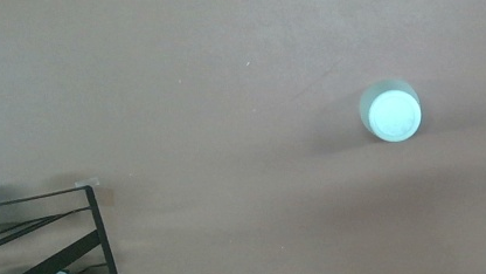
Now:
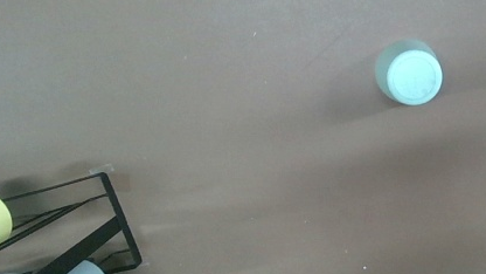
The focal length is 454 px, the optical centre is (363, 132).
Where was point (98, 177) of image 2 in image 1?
[83, 190]
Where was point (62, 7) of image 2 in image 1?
[66, 25]
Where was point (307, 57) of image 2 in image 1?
[296, 89]
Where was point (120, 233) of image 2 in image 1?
[99, 247]
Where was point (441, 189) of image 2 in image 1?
[415, 224]
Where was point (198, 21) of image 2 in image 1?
[194, 48]
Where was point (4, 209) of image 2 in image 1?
out of view
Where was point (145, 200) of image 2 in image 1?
[127, 216]
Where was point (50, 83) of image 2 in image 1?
[47, 96]
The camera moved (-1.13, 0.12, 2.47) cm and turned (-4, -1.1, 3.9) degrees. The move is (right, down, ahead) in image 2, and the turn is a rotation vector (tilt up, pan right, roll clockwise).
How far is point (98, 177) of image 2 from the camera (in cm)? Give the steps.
Match in image 1: (83, 190)
Lens distortion: small
Corrected for the turn = (83, 190) rotated by (4, 1.1, -3.9) degrees = (100, 176)
Disparity in x = 100 - 98 = 2 px, too small to triangulate
Depth by eye ≈ 56.6 cm
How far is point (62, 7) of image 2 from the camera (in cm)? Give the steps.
Match in image 1: (66, 25)
Lens distortion: small
Corrected for the turn = (66, 25) rotated by (4, 1.1, -3.9) degrees = (66, 13)
Disparity in y = 13 - 7 = 6 px, too small to triangulate
Depth by eye ≈ 52.3 cm
